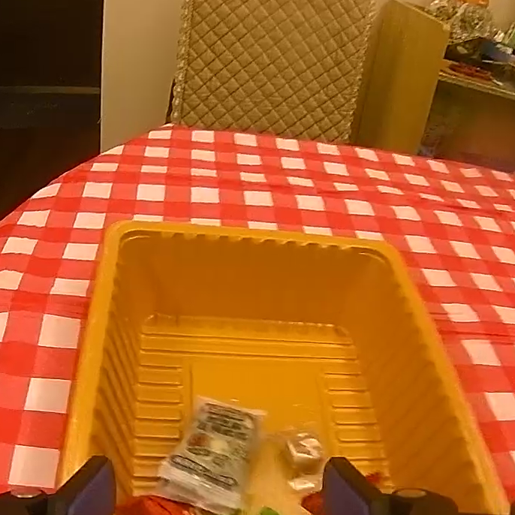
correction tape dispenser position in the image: Correction tape dispenser not found.
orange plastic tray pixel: [251, 236]
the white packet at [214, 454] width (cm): 4.1
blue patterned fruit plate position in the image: Not found.
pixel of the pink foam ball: Pink foam ball not visible.
